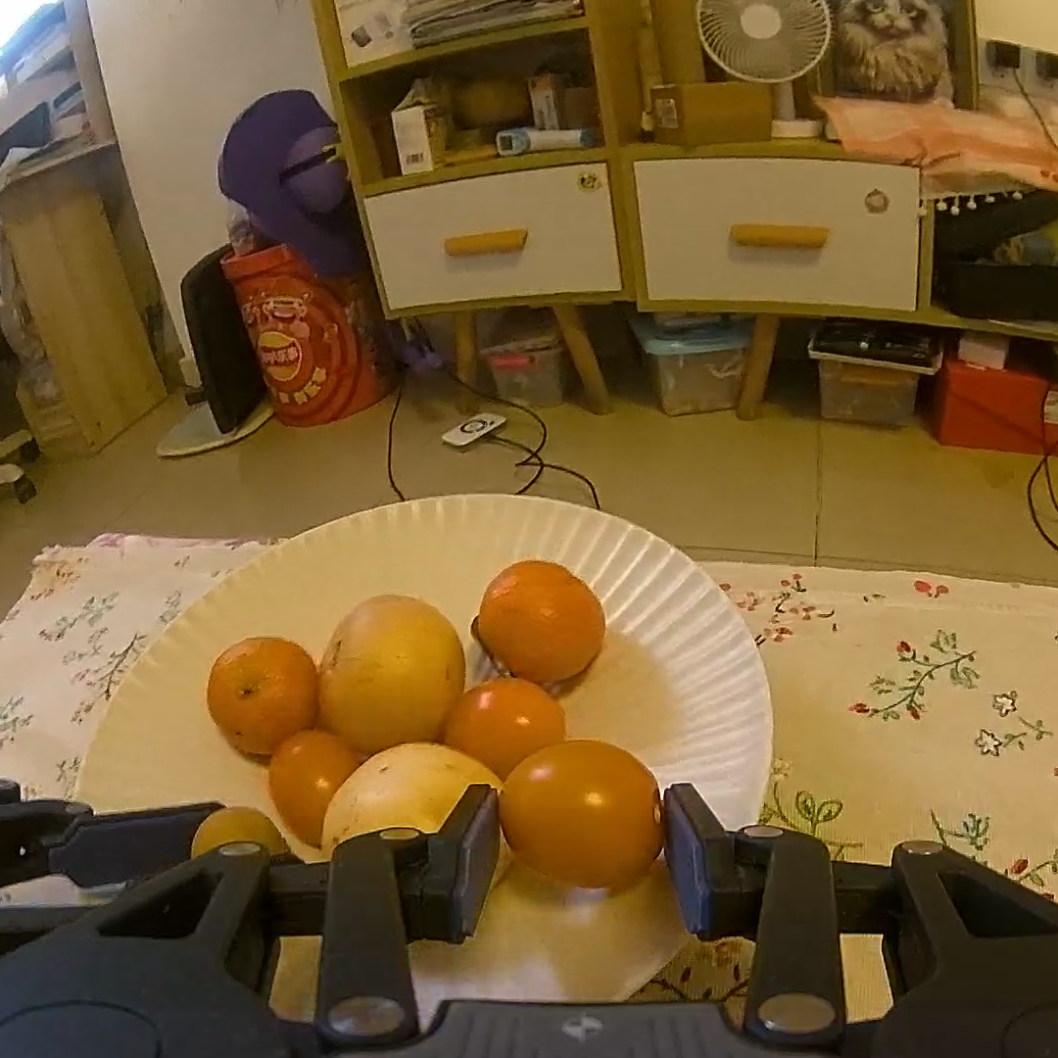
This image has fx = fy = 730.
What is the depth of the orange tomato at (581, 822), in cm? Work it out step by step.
Physical size ≈ 2.9 cm
Opposite edges: (581, 741), (581, 887)
Size in pixels = 887 - 741 = 146 px
Distance from the camera = focal length · physical size / size in pixels = 730 · 2.9 / 146 = 14.5 cm
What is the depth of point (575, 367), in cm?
108.9
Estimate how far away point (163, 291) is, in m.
1.378
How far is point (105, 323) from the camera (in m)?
1.326
